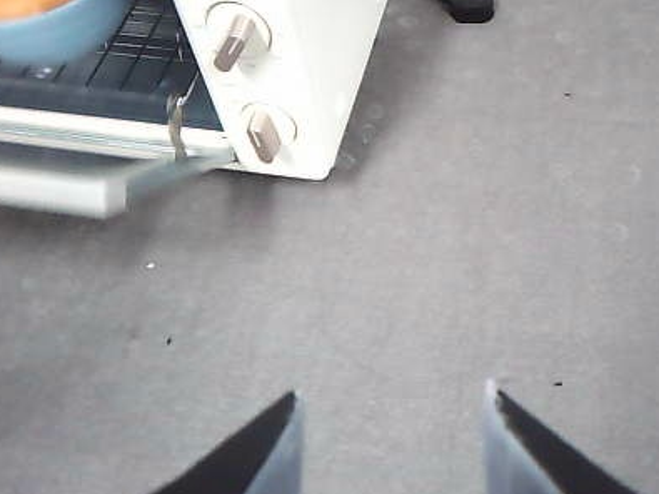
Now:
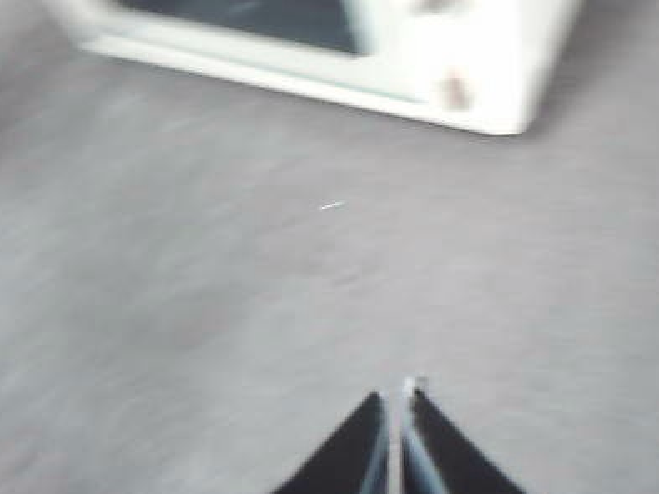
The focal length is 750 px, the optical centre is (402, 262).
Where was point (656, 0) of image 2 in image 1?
[450, 46]
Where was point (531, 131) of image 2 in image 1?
[345, 172]
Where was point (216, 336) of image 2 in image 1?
[31, 416]
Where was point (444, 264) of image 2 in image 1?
[270, 311]
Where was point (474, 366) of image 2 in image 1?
[307, 407]
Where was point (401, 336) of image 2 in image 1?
[231, 388]
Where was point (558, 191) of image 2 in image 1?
[374, 228]
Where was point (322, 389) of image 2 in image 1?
[152, 455]
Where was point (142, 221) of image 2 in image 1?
out of view
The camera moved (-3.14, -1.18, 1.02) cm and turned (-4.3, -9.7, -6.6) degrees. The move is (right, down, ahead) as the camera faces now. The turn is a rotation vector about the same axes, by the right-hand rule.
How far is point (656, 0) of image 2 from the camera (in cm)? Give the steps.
Match in image 1: (450, 46)
Lens distortion: small
Without the rotation = (450, 46) rotated by (4.3, 9.7, 6.6) degrees = (612, -9)
Disparity in x = 612 - 656 = -44 px
Pixels from centre = 612 - 402 = 210 px
Depth = (focal length * move right - pixels from centre * move ahead) / disparity = (750 * (-3.14) - 210 * 1.02) / (-44) = (-2355 - 214.2) / (-44) = -2569.2 / (-44) = 58.4 cm
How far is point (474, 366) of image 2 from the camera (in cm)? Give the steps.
Match in image 1: (307, 407)
Lens distortion: small
Without the rotation = (307, 407) rotated by (4.3, 9.7, 6.6) degrees = (422, 344)
Disparity in x = 422 - 474 = -52 px
Pixels from centre = 422 - 402 = 20 px
Depth = (focal length * move right - pixels from centre * move ahead) / disparity = (750 * (-3.14) - 20 * 1.02) / (-52) = (-2355 - 20.4) / (-52) = -2375.4 / (-52) = 45.7 cm
